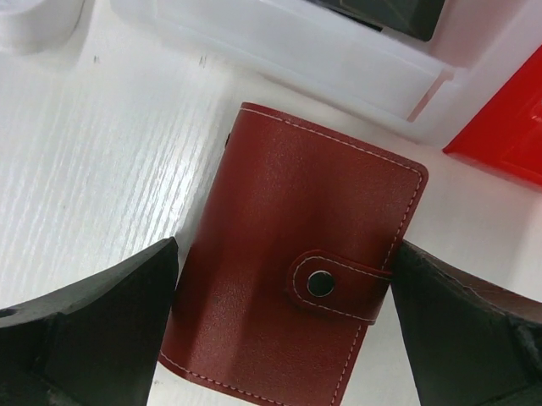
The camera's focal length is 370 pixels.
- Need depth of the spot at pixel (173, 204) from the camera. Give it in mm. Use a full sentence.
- Relative to the camera, the spot at pixel (173, 204) sits at a depth of 154 mm.
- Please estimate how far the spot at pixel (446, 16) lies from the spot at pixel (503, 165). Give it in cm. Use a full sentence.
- The distance separating the spot at pixel (446, 16) and the spot at pixel (503, 165) is roughly 5.9 cm.
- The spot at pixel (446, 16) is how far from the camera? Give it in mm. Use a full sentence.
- The spot at pixel (446, 16) lies at roughly 132 mm from the camera.
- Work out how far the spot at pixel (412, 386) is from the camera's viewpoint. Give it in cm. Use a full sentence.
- In camera coordinates, the spot at pixel (412, 386) has a depth of 16.0 cm.
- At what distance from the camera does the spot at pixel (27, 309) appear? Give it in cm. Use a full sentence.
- The spot at pixel (27, 309) sits 8.0 cm from the camera.
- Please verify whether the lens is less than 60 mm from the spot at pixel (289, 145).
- No.
